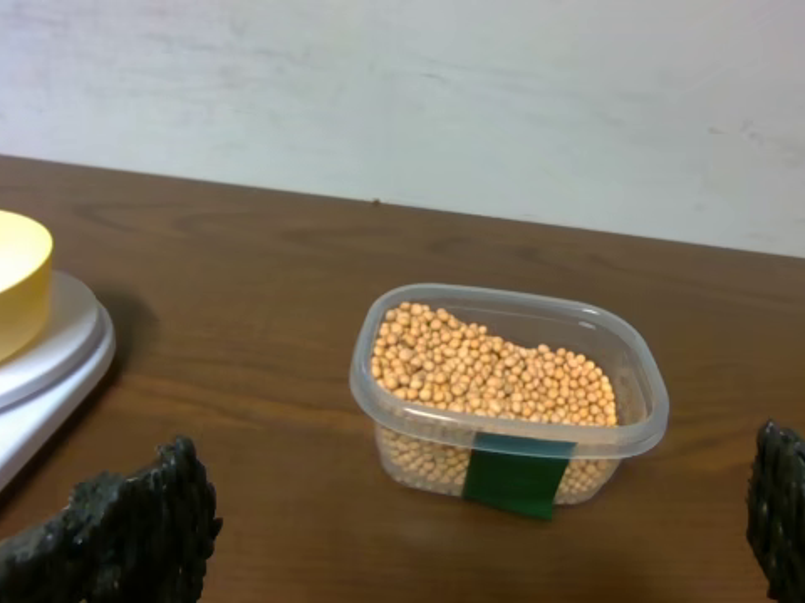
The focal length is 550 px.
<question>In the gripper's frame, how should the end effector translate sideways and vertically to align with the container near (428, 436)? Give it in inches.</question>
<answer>left 0.7 inches, down 3.3 inches</answer>
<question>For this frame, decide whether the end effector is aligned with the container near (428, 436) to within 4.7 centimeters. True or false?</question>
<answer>false</answer>
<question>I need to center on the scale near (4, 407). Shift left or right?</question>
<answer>left</answer>
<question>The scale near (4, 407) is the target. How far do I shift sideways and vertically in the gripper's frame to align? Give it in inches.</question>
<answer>left 9.0 inches, down 3.4 inches</answer>
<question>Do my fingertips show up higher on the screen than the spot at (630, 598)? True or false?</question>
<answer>true</answer>
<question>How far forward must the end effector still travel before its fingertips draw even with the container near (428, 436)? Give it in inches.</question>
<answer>4.8 inches</answer>
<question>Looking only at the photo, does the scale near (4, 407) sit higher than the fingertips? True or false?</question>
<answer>true</answer>
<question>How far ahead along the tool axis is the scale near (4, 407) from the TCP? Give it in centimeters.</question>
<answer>14.5 centimeters</answer>
